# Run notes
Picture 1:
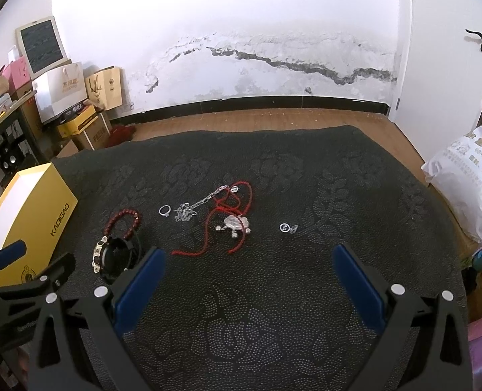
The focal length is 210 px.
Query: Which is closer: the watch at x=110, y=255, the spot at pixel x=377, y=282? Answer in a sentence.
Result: It looks like the spot at pixel x=377, y=282 is nearer.
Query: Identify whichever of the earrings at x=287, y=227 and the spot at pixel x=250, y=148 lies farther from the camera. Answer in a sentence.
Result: It would be the spot at pixel x=250, y=148.
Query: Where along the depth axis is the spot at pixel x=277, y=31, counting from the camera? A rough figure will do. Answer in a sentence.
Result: The depth is 41 inches.
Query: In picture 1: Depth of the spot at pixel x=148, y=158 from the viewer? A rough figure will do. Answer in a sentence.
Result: I'd say 16 inches.
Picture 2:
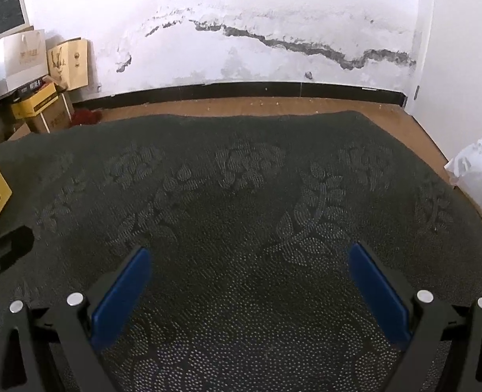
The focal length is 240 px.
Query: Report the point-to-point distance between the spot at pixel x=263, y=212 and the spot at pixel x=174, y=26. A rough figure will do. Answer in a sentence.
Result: I get 56 inches.
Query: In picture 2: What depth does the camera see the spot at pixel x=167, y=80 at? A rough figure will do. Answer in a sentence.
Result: The spot at pixel x=167, y=80 sits about 55 inches away.
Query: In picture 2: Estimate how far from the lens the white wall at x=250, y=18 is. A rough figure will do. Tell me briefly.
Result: 44 inches.
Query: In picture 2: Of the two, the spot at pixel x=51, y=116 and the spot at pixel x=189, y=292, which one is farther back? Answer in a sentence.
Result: The spot at pixel x=51, y=116 is further away.
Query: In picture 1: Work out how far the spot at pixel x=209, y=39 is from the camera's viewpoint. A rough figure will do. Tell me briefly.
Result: About 44 inches.
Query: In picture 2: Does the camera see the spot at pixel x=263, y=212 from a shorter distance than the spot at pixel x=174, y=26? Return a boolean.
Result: True
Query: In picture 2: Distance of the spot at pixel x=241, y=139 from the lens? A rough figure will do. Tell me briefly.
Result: 13 inches, roughly.
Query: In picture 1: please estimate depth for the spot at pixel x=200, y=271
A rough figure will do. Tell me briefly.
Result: About 9 inches from the camera.
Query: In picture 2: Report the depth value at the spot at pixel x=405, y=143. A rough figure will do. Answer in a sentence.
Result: The spot at pixel x=405, y=143 sits about 43 inches away.
